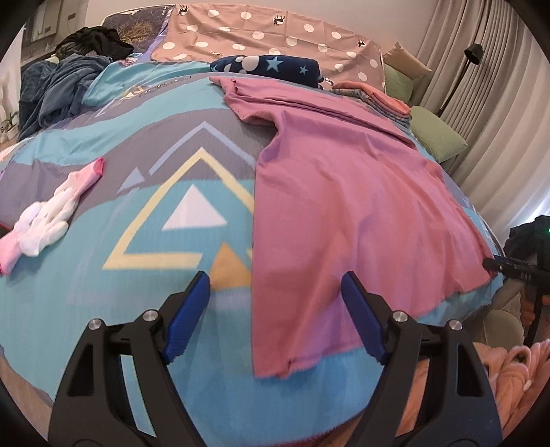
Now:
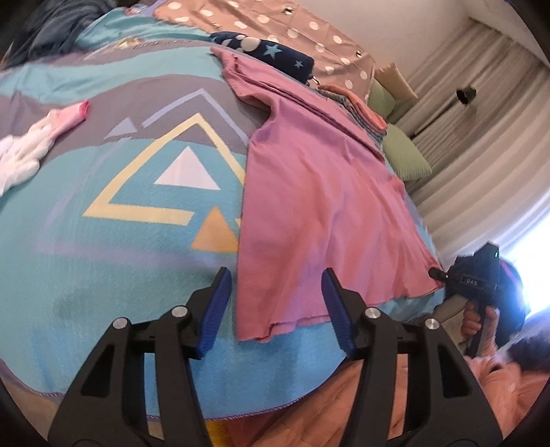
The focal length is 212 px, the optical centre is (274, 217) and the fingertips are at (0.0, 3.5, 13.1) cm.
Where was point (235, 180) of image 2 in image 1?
[243, 209]
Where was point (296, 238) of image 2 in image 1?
[317, 259]
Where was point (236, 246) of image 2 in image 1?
[249, 279]
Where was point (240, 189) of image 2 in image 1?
[250, 218]
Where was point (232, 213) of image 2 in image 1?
[243, 245]
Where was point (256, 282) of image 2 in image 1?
[274, 315]
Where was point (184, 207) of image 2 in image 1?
[193, 249]
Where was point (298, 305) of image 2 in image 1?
[323, 333]
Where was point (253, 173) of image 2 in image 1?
[262, 198]
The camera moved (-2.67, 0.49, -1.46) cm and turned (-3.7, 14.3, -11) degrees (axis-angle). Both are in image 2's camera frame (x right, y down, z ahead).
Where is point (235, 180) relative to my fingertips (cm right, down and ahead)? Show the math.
In image 1: (243, 209)
Lens distortion: small
Without the rotation = (243, 209) rotated by (3.7, -14.3, 11) degrees = (189, 183)
Shift in x = 189 − 235 = -46 px
Pixels from centre = 189 − 274 = -85 px
Depth = (focal length × move right − pixels from centre × move ahead) / shift = (212 × (-2.67) − (-85) × (-1.46)) / (-46) = (-566.04 − 124.1) / (-46) = -690.14 / (-46) = 15.0 cm
Right of the camera ≈ -2.9 cm
Down from the camera ≈ -2.7 cm
From the fingertips = (right, down, depth) − fingertips = (-2.9, -2.7, 15.0) − (0.0, 3.5, 13.1) = (-2.9, -6.2, 1.9) cm
Between the fingers? no
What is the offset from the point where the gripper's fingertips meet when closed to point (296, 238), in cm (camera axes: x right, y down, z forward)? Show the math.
In image 1: (317, 259)
Lens distortion: small
Without the rotation = (317, 259) rotated by (3.7, -14.3, 11) degrees = (256, 247)
Shift in x = 256 − 296 = -40 px
Pixels from centre = 256 − 274 = -18 px
Depth = (focal length × move right − pixels from centre × move ahead) / shift = (212 × (-2.67) − (-18) × (-1.46)) / (-40) = (-566.04 − 26.28) / (-40) = -592.32 / (-40) = 14.8 cm
Right of the camera = (x − centre x) × depth / focal length = (296 − 274) × 14.8 / 212 = 1.5 cm
Down from the camera = (y − centre y) × depth / focal length = (238 − 217) × 14.8 / 212 = 1.5 cm
From the fingertips = (right, down, depth) − fingertips = (1.5, 1.5, 14.8) − (0.0, 3.5, 13.1) = (1.5, -2.0, 1.7) cm
Between the fingers? no
